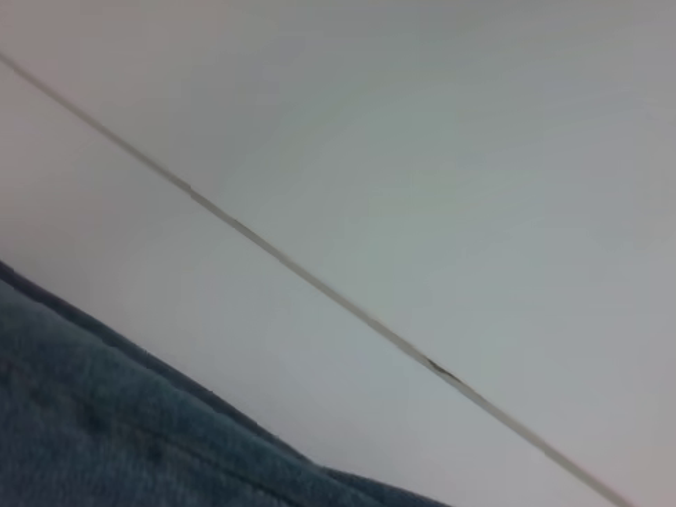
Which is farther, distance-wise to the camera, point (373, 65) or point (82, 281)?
point (373, 65)

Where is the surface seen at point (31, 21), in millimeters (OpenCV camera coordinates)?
(-159, -121, 444)

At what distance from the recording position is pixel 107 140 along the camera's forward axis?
397mm

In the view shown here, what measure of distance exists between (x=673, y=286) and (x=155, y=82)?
0.279 meters

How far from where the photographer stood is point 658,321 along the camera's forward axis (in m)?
0.390

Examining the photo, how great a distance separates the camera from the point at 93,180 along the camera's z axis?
37.8cm

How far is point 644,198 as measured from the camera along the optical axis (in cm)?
44.4

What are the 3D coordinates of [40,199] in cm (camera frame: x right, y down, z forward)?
(-12.6, -2.3, 36.4)

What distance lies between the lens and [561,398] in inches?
13.72

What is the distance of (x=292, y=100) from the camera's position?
1.471ft

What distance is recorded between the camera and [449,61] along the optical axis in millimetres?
499

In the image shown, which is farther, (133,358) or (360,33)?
(360,33)

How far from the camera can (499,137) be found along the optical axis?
1.507 ft

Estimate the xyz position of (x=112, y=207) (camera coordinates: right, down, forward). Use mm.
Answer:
(-97, -20, 369)

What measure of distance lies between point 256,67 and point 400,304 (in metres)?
0.174

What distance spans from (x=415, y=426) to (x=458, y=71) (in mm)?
247

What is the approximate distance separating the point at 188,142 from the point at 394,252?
113 mm

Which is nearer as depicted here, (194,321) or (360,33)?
(194,321)

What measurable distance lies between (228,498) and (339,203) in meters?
0.159

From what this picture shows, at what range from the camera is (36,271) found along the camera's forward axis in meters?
0.338
